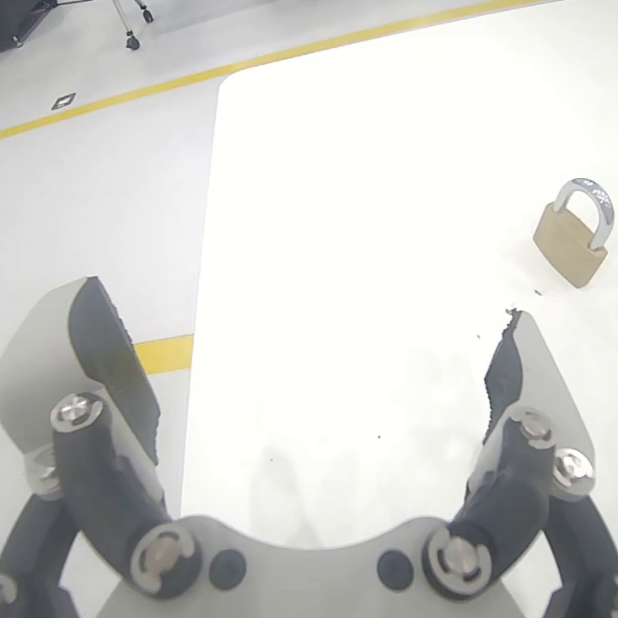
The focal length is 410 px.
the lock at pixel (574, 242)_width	4.3 cm
